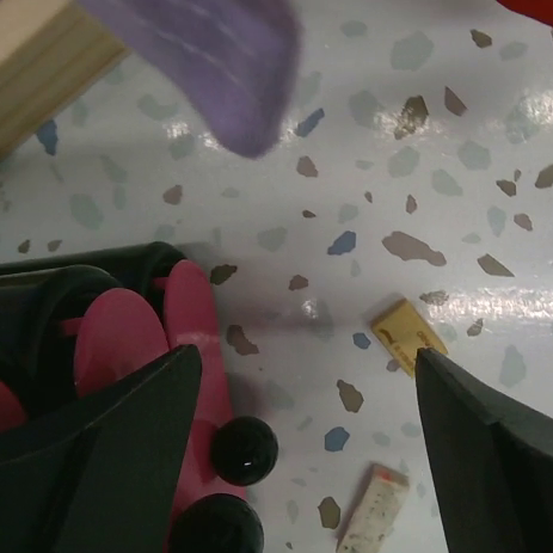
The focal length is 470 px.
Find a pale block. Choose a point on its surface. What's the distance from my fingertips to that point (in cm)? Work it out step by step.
Where the fingertips would meet: at (306, 357), depth ≈ 14.8 cm
Pale block: at (373, 511), depth ≈ 24.0 cm
Ahead = object depth - fingertip depth = 24.0 - 14.8 = 9.2 cm
Right of the fingertips ≈ 2.9 cm
Down from the fingertips ≈ 9.5 cm
Straight-line distance = √(ahead² + right² + down²) = √(9.2² + 2.9² + 9.5²) = 13.5 cm
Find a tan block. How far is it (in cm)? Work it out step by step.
Location: (403, 331)
Opposite edges: (389, 352), (426, 321)
Apparent size = √((426 - 389)² + (352 - 321)²) = 48 px
Physical size ≈ 2.3 cm
Depth = focal length · physical size / apparent size = 470 · 2.3 / 48 = 22.5 cm
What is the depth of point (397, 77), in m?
0.206
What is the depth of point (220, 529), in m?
0.152
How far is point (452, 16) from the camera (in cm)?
19.9
